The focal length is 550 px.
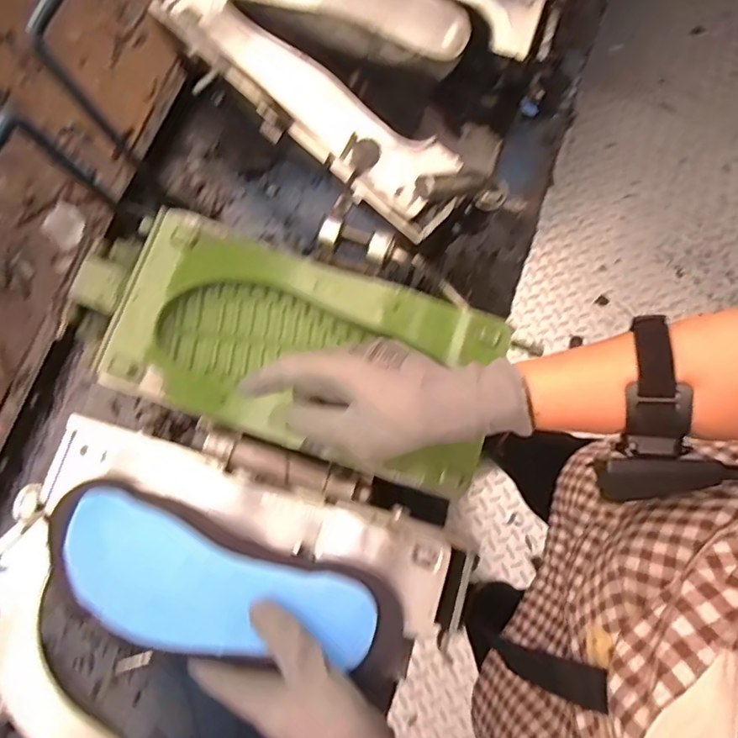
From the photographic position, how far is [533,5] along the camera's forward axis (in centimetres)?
59.4

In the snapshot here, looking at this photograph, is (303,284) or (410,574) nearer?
(410,574)

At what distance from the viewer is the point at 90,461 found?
0.466 metres

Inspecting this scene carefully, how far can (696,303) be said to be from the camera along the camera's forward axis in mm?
1444

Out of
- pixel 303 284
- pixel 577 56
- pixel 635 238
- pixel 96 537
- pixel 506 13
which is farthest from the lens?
pixel 635 238

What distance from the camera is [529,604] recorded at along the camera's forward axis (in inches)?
24.16

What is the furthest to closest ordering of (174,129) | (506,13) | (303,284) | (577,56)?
(577,56) > (174,129) > (506,13) > (303,284)

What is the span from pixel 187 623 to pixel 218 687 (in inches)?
2.25

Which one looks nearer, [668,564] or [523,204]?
[668,564]

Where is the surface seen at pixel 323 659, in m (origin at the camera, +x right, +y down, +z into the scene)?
(-0.034, 0.215, 0.404)

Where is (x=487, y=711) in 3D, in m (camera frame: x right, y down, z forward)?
(0.120, 0.349, 0.556)

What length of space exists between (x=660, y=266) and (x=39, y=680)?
1572 millimetres

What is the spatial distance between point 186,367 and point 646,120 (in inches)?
62.69

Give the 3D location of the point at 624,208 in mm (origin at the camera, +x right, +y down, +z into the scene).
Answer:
(700, -440, 1496)

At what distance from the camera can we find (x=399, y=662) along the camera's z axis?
1.985ft

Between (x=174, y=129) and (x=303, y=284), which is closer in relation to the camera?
(x=303, y=284)

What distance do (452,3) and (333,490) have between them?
519 mm

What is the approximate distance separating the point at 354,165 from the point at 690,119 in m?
1.485

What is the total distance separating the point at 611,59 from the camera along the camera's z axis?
5.464 ft

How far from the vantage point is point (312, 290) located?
518 mm

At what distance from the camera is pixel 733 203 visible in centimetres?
153.3

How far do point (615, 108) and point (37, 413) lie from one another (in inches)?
63.76

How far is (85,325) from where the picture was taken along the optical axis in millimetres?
513
